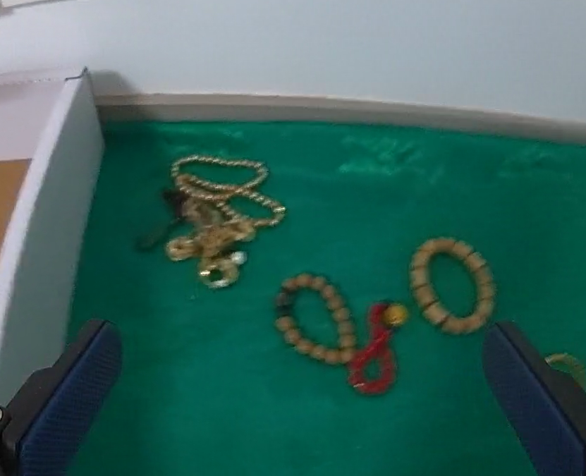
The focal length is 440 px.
Depth to pixel x=137, y=467, please. Report lengths in cm. Round it. Don't use digits. twenty-six centimetres
Depth to pixel x=441, y=151, please. Report lengths in cm. Round it. Don't use digits. forty-four centimetres
Depth to pixel x=447, y=292, please. Report lengths in cm. Round it. Don't use digits. thirty-six centimetres
Depth to pixel x=498, y=357, please. Report lengths in cm. Round it. Don't use digits. ten centimetres
Depth to pixel x=185, y=290, please. Report lengths in cm. Round it. Don't use digits. thirty-four centimetres
